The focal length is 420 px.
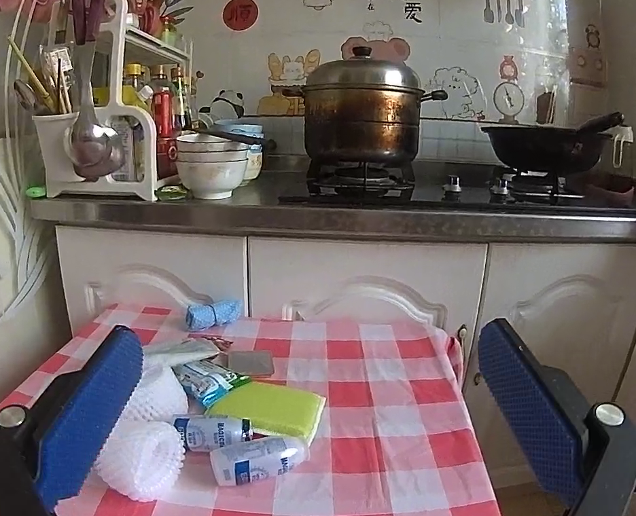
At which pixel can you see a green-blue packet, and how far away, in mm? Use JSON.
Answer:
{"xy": [209, 377], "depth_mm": 502}

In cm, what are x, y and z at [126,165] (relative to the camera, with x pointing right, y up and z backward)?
(-34.2, 15.9, -67.4)

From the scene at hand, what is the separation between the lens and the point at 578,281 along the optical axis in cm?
68.7

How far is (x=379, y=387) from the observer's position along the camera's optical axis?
0.538 metres

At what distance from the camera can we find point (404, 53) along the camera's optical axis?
3.477 feet

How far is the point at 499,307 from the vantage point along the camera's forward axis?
2.327 ft

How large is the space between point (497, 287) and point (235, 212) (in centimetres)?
47.3

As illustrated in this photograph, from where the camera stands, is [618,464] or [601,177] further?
[601,177]

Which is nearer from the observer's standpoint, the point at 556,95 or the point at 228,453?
the point at 228,453

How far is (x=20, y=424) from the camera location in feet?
0.214

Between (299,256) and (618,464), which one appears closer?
(618,464)

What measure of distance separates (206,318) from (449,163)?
821 mm

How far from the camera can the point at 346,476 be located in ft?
1.268

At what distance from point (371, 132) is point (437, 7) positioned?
57.6cm

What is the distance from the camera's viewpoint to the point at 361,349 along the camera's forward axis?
2.081ft

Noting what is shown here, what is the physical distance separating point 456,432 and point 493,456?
0.516 metres

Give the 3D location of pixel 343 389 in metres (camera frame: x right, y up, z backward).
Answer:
(0.034, -0.176, -0.536)

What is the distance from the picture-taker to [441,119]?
43.80 inches
